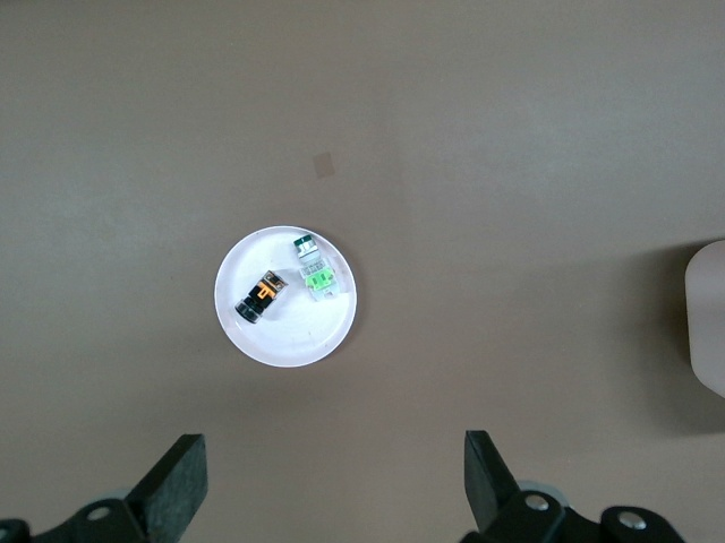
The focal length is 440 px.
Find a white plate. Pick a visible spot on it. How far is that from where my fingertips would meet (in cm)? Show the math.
Where the fingertips would meet: pixel (338, 442), depth ≈ 16.4 cm
White plate: pixel (298, 330), depth ≈ 58.8 cm
Ahead = object depth − fingertip depth = 58.8 − 16.4 = 42.4 cm
Right of the fingertips ≈ -8.0 cm
Down from the fingertips ≈ 1.1 cm
Total distance = √(ahead² + right² + down²) = √(42.4² + (-8.0)² + 1.1²) = 43.2 cm
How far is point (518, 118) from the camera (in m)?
0.55
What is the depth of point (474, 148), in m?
0.56
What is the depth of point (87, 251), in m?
0.59
